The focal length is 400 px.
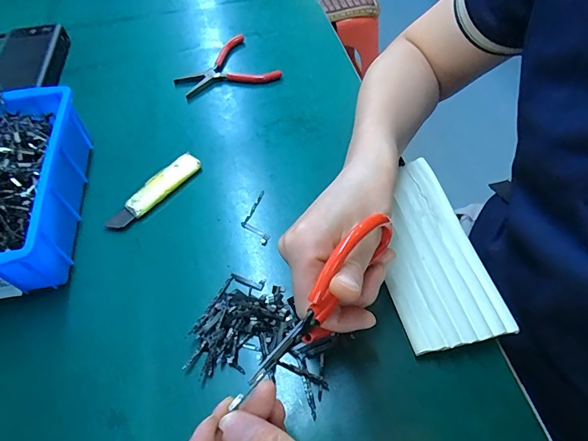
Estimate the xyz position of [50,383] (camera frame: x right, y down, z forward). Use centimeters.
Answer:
(-18.2, 12.2, 29.9)

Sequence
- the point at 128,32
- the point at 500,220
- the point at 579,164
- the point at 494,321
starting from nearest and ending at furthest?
the point at 579,164 → the point at 494,321 → the point at 500,220 → the point at 128,32

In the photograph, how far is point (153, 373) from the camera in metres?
0.296

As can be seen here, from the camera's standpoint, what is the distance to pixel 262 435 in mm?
190

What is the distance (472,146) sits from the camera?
1.848 ft

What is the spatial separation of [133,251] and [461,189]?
44.1cm

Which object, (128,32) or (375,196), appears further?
(128,32)

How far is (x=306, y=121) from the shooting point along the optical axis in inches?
17.52

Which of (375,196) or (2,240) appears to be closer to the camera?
(375,196)

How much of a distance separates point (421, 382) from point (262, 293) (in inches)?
5.42

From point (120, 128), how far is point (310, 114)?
0.224 meters

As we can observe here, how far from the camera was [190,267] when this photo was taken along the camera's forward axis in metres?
0.347

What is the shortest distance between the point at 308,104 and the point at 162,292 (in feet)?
0.869

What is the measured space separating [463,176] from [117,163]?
45.3cm

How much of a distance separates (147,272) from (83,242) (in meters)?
0.073

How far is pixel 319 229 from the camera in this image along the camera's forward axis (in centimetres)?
24.4

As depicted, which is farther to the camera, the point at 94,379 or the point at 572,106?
the point at 94,379

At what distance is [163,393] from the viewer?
28.9cm

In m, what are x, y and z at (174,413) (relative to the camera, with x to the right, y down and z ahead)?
(-0.085, 0.137, 0.283)

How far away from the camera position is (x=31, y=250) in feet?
0.966

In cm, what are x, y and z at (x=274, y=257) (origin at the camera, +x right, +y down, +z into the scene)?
(-1.7, 3.2, 34.6)

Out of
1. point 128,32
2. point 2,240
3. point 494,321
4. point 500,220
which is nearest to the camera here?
point 494,321

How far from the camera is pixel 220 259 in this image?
0.350 metres
